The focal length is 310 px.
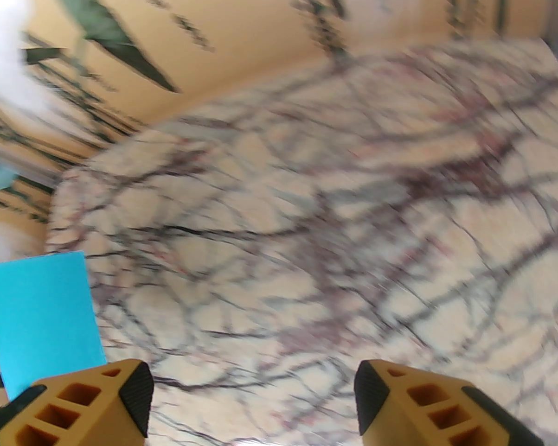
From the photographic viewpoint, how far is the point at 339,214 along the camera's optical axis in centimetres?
34.4

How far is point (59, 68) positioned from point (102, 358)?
45.0 centimetres

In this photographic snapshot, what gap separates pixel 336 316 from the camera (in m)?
0.316

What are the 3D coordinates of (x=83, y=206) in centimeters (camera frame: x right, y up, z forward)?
(-41.6, 3.5, 57.0)

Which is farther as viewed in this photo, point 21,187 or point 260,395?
point 21,187

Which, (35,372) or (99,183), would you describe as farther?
(99,183)

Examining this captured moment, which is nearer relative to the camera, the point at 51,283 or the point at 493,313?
the point at 51,283

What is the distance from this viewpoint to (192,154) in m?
0.462

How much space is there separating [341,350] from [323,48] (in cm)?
39.7

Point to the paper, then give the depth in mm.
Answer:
(42,315), 167 mm

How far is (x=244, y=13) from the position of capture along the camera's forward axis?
1.090ft

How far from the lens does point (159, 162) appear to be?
49.2 centimetres

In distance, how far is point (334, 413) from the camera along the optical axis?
28.5 centimetres

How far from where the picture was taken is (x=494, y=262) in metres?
0.259

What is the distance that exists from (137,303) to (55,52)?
0.424 m

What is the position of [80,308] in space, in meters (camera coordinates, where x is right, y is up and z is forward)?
(-0.146, -0.064, 0.190)

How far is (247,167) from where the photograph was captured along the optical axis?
1.350 ft

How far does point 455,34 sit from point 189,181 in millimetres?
468
